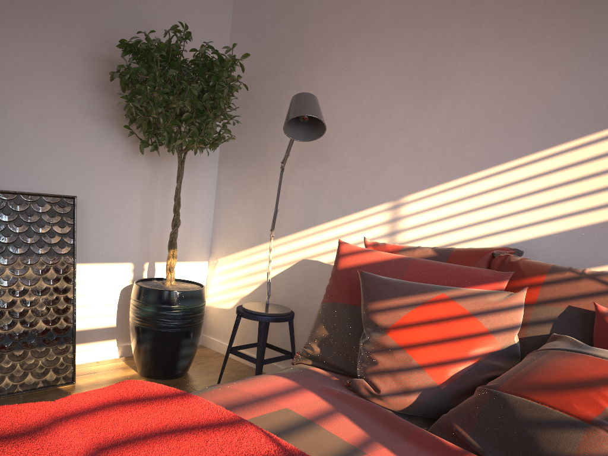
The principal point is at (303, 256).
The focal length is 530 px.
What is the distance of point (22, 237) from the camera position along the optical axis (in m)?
2.66

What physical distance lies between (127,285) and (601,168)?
2677 mm

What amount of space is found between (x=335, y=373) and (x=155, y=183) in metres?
1.97

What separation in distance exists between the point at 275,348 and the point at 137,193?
130cm

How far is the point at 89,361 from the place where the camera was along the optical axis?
127 inches

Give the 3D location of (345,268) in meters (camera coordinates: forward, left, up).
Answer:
(2.21, -0.17, -0.05)

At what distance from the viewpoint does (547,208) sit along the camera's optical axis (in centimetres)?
224

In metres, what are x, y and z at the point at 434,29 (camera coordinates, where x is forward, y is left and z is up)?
(2.59, -0.64, 1.12)

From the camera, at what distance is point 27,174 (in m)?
2.80

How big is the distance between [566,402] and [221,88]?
232cm

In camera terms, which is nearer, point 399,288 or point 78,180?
point 399,288

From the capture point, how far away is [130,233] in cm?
330

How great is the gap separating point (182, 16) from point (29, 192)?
1.51m

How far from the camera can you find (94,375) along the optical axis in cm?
302

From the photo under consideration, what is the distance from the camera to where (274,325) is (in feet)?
11.0

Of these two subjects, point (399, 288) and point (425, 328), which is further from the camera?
point (399, 288)

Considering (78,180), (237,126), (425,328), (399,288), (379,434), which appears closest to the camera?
(379,434)

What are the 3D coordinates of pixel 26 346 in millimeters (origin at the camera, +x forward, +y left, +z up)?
(2685, 1417, -457)

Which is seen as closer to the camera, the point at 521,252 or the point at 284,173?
the point at 521,252

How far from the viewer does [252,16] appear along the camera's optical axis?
11.4 ft

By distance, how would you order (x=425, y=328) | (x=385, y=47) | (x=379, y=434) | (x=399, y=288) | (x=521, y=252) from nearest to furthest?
1. (x=379, y=434)
2. (x=425, y=328)
3. (x=399, y=288)
4. (x=521, y=252)
5. (x=385, y=47)

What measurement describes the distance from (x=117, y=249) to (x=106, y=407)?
2.08m

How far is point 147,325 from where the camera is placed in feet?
9.73
